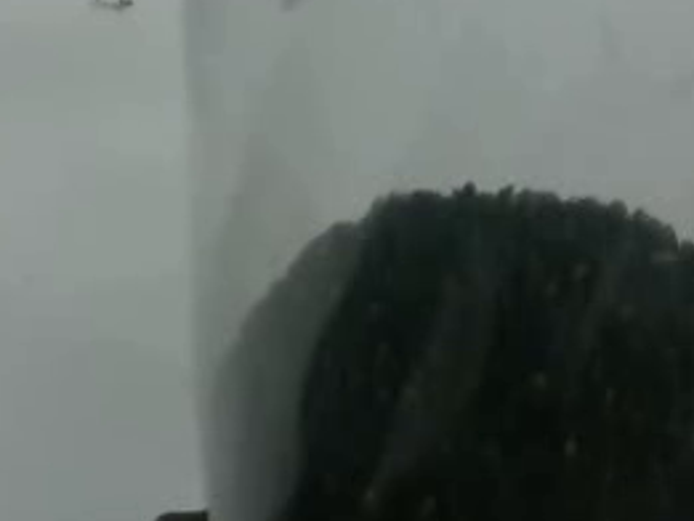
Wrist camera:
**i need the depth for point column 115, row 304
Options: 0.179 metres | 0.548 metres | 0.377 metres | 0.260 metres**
0.260 metres

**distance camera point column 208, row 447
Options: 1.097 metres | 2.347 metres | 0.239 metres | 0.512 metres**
0.239 metres

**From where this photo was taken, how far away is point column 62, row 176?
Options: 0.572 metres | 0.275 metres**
0.275 metres

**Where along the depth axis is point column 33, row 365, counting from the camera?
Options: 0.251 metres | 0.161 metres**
0.251 metres

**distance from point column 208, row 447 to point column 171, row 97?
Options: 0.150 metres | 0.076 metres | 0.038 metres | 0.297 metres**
0.076 metres

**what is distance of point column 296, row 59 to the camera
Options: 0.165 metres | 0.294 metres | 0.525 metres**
0.294 metres

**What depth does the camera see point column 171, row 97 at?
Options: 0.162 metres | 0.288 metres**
0.288 metres

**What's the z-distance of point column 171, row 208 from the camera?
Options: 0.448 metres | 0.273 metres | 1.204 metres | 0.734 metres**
0.273 metres

